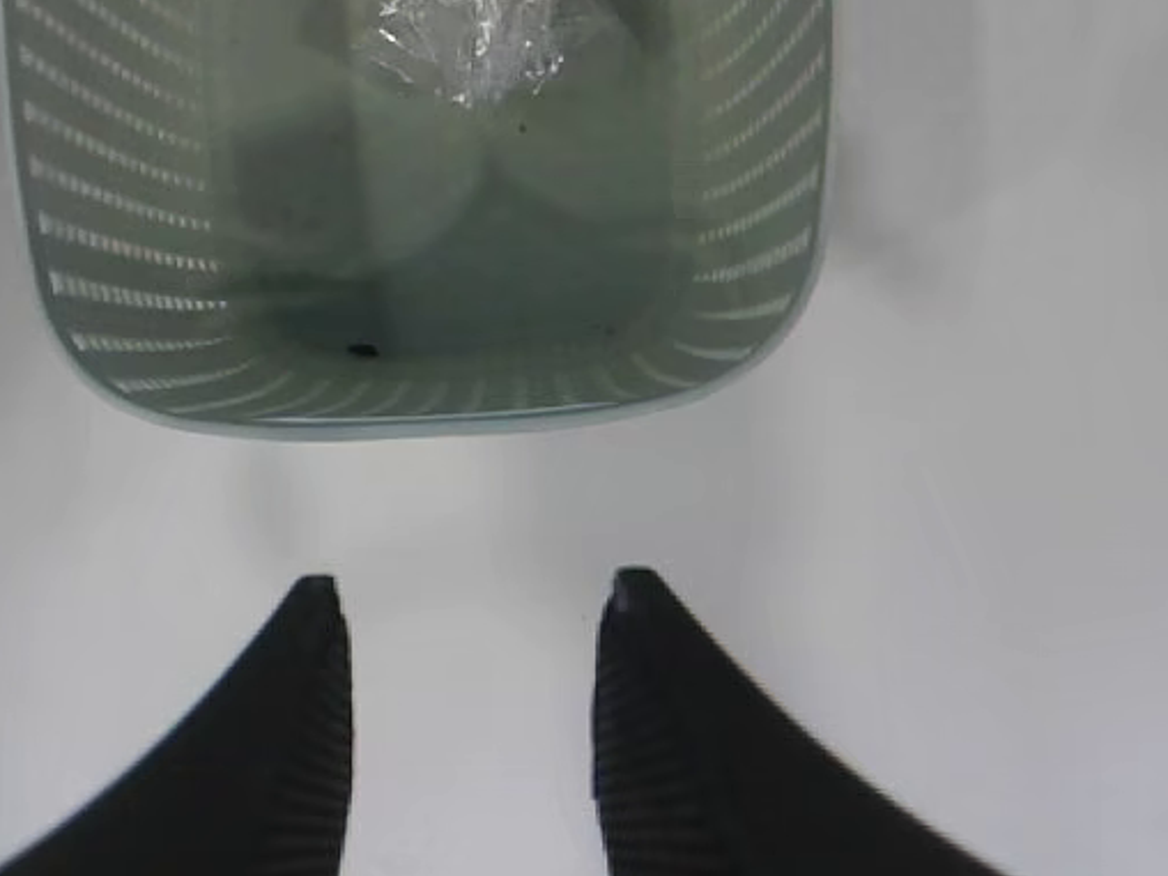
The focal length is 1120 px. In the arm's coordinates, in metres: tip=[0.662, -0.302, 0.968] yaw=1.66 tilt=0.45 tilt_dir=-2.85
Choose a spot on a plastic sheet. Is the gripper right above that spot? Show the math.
Plastic sheet: pixel (472, 10)
Where the gripper would land: (514, 476)
Error right in the picture: about -0.009 m
Error up in the picture: about 0.111 m
Picture right, in the arm's axes = (cos(yaw), sin(yaw)) = (cos(1.66), sin(1.66)) = (-0.089, 0.996)
Picture up, in the arm's axes = (-sin(yaw), cos(yaw)) = (-0.996, -0.089)
Move = error right * picture right + error up * picture up = -0.009 * (-0.089, 0.996) + 0.111 * (-0.996, -0.089) = (-0.110, -0.019) m
Target = tip + move = (0.662, -0.302) + (-0.110, -0.019) = (0.552, -0.321) m
Length of the move = sqrt((-0.110)^2 + (-0.019)^2) = 0.112 m
Lined up (within 0.02 m)? 0.112 >= 0.02, so no
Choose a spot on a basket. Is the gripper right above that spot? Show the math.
Basket: pixel (428, 410)
Where the gripper would land: (514, 476)
Error right in the picture: about -0.014 m
Error up in the picture: about 0.019 m
Picture right, in the arm's axes = (cos(yaw), sin(yaw)) = (cos(1.66), sin(1.66)) = (-0.089, 0.996)
Picture up, in the arm's axes = (-sin(yaw), cos(yaw)) = (-0.996, -0.089)
Move = error right * picture right + error up * picture up = -0.014 * (-0.089, 0.996) + 0.019 * (-0.996, -0.089) = (-0.018, -0.016) m
Target = tip + move = (0.662, -0.302) + (-0.018, -0.016) = (0.644, -0.318) m
Length of the move = sqrt((-0.018)^2 + (-0.016)^2) = 0.024 m
Lined up (within 0.02 m)? 0.024 >= 0.02, so no
